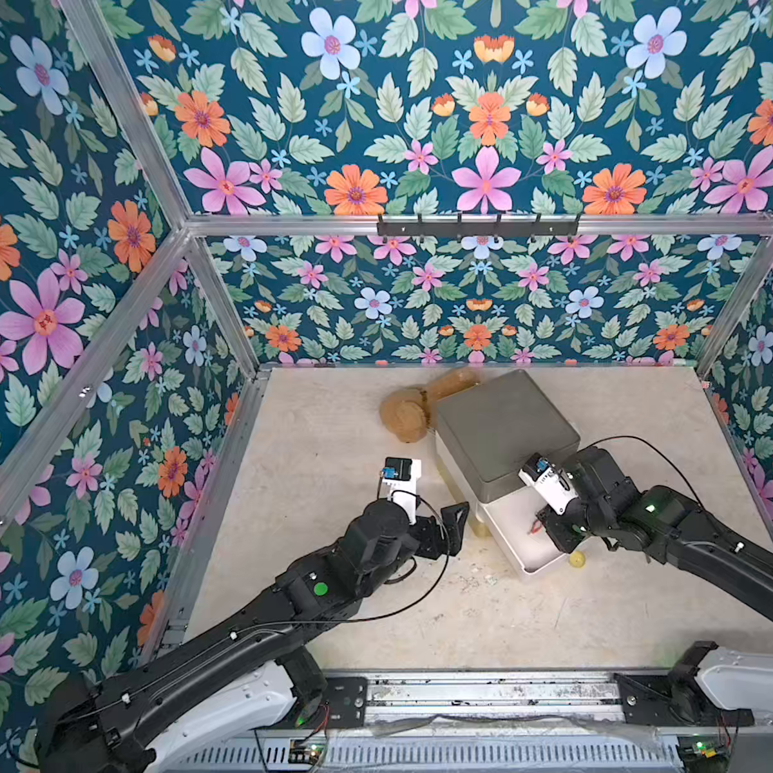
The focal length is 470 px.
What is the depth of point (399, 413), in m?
1.001
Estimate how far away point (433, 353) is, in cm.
124.5
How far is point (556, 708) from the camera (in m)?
0.755
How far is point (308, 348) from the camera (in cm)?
122.4
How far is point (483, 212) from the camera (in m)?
0.954
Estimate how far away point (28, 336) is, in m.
0.633
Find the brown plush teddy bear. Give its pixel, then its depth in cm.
(410, 412), 99.3 cm
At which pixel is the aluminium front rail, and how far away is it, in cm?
(431, 721), 73.6 cm
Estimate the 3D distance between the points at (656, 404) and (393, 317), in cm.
67.5
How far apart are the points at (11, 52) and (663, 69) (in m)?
0.922
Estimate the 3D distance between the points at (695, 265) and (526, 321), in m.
0.389
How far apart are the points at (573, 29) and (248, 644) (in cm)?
93.5
